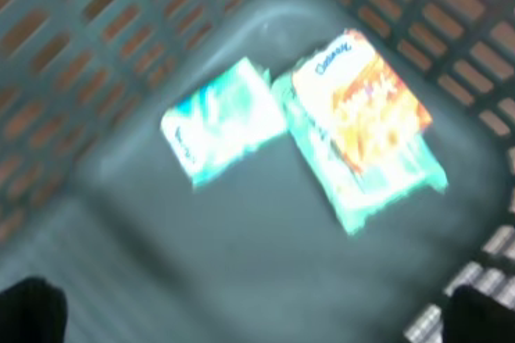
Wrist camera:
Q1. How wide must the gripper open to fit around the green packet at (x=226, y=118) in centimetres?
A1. 5.1 centimetres

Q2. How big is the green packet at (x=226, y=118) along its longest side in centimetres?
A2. 7.5 centimetres

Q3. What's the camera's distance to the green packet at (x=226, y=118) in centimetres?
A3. 28.5 centimetres

